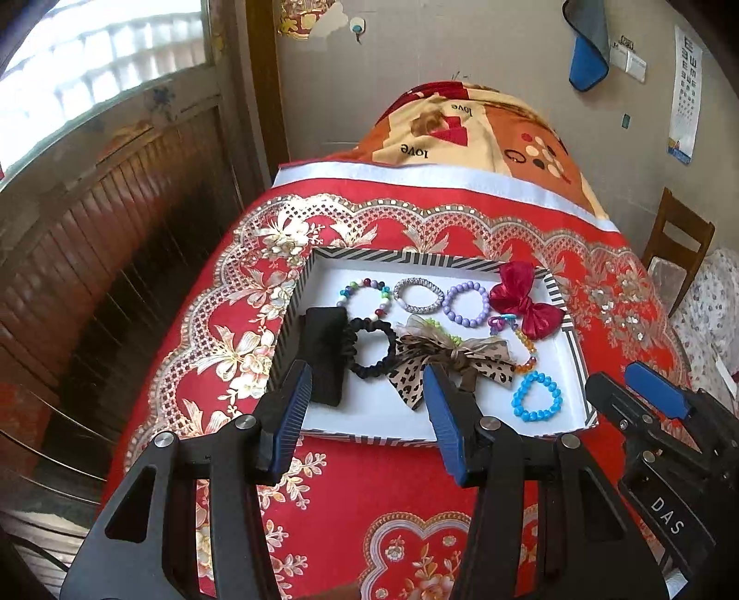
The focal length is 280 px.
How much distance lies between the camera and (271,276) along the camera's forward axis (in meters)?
0.376

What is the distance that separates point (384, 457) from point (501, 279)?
0.841ft

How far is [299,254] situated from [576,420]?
1.380 feet

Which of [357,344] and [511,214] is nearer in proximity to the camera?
[357,344]

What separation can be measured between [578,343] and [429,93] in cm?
62.8

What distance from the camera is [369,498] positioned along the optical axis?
0.204 metres

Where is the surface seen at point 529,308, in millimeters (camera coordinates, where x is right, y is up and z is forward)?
(202, -7, 310)

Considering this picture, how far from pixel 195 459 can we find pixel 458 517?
232 millimetres

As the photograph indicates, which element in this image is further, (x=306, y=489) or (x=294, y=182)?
(x=294, y=182)

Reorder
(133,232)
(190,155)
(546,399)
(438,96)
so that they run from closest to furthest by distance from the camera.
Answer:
1. (546,399)
2. (133,232)
3. (190,155)
4. (438,96)

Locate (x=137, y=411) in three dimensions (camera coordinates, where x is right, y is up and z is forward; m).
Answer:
(-0.271, -0.129, 0.238)

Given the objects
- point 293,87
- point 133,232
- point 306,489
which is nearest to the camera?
point 306,489

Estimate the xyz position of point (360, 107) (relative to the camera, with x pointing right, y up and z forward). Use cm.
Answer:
(-1.4, 52.1, 63.2)

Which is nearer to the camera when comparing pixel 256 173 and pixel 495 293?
pixel 495 293

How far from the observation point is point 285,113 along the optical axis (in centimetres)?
66.3

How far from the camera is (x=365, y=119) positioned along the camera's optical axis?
66.0cm

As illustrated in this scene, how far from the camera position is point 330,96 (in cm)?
61.4

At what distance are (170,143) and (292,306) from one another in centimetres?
39.8

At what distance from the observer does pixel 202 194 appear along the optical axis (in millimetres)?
505

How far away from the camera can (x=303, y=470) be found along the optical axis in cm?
22.0

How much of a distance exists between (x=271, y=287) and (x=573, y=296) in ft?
1.458

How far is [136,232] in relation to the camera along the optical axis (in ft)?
1.128

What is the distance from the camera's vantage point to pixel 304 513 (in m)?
0.194
